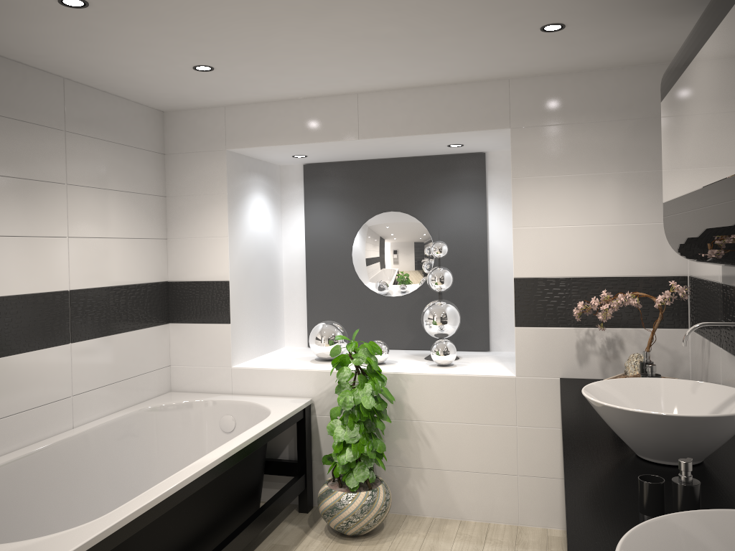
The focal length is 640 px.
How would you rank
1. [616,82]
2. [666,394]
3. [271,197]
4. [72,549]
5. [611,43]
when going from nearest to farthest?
[72,549], [666,394], [611,43], [616,82], [271,197]

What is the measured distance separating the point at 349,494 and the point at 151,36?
2485 mm

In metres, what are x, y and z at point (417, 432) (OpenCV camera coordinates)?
(0.29, 1.05, 3.75)

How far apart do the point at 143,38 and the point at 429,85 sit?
1630mm

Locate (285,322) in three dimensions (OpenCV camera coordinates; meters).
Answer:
(-0.63, 0.52, 4.90)

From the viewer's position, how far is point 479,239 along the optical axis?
445 cm

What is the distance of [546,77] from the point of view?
3520mm

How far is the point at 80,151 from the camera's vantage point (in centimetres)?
345

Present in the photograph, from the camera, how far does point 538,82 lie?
353cm

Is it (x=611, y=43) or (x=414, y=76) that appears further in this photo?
(x=414, y=76)

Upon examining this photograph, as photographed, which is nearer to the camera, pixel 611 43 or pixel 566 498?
pixel 566 498

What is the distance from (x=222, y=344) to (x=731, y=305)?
2883 millimetres

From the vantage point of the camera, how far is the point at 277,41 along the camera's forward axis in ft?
9.41

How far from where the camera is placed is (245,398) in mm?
3950

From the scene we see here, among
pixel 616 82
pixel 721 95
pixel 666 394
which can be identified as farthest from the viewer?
pixel 616 82

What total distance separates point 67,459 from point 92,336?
661 millimetres

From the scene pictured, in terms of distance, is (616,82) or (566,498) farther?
(616,82)

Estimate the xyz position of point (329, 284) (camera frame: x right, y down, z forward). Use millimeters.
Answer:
(-288, 224, 4767)

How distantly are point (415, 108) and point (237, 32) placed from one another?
1.31 meters

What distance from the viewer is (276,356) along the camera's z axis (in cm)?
445

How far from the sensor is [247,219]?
14.2ft

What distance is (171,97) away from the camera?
12.6ft

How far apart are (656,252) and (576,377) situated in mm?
794
